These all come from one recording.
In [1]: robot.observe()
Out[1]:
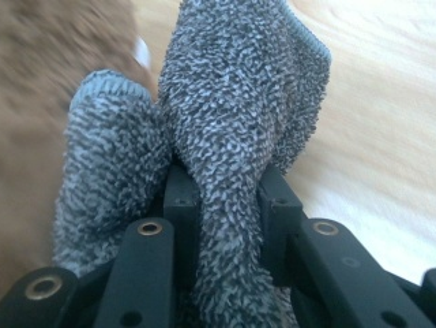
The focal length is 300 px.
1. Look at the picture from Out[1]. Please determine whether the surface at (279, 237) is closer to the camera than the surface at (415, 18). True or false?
true
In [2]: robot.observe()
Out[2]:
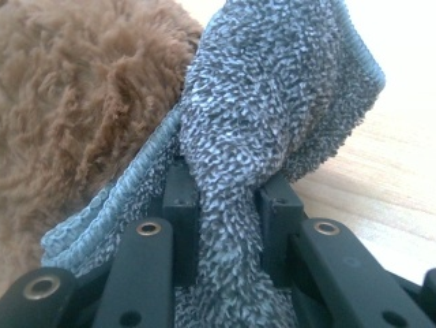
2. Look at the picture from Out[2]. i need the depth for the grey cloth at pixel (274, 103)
8.2cm
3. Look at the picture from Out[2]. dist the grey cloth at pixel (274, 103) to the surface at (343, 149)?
11.2cm
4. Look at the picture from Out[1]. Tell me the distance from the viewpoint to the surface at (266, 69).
8.6cm
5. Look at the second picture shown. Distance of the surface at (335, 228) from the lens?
7.3cm
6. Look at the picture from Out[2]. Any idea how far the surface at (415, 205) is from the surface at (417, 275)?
3.4cm
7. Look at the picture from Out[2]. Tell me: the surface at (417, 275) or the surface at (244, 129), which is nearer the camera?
the surface at (244, 129)
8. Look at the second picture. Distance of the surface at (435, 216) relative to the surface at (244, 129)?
11.8cm
